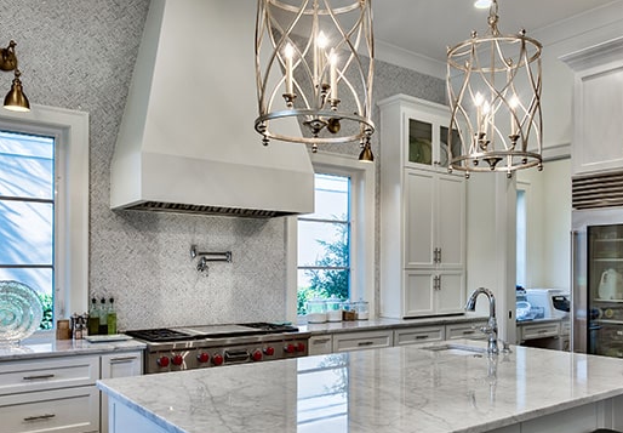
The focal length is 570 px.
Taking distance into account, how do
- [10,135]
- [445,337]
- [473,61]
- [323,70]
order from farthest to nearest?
1. [445,337]
2. [10,135]
3. [473,61]
4. [323,70]

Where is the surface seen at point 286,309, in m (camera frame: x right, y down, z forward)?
(-0.19, 0.77, 4.70)

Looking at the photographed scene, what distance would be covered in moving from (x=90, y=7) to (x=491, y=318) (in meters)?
3.30

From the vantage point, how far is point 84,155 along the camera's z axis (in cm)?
398

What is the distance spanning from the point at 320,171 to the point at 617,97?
95.9 inches

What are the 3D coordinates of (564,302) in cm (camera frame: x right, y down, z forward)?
(308, 104, 664)

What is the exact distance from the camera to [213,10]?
4183mm

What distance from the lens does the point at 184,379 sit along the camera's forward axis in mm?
2296

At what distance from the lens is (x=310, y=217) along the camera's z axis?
5063mm

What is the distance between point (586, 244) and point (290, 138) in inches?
115

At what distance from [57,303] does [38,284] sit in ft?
0.56

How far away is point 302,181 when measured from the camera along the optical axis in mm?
4269

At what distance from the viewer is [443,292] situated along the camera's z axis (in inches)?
209

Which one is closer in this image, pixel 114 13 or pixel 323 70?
pixel 323 70

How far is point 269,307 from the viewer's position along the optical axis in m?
4.63

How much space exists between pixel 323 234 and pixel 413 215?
853mm

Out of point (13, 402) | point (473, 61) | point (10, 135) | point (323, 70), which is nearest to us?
point (323, 70)

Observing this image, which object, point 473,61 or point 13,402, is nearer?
point 473,61

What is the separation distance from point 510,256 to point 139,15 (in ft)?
11.9

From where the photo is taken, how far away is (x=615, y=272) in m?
4.01

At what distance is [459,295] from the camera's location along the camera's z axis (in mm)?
5416

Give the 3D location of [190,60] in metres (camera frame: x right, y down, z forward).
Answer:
(-0.78, -1.02, 3.99)

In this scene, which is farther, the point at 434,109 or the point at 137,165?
the point at 434,109
